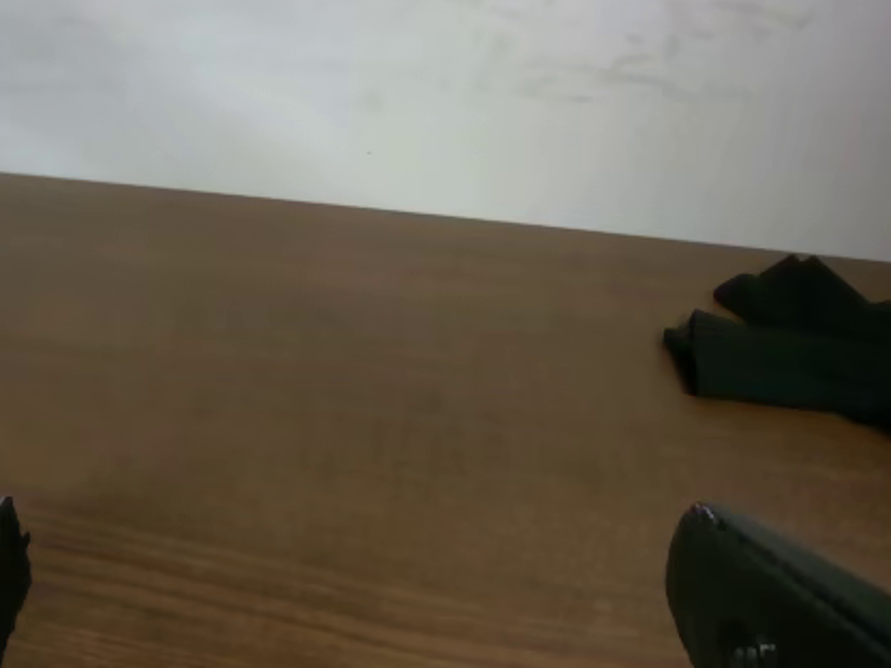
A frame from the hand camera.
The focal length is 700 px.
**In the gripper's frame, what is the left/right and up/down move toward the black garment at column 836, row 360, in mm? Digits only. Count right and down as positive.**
[+287, +141]

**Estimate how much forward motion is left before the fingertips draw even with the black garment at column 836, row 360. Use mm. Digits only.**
281

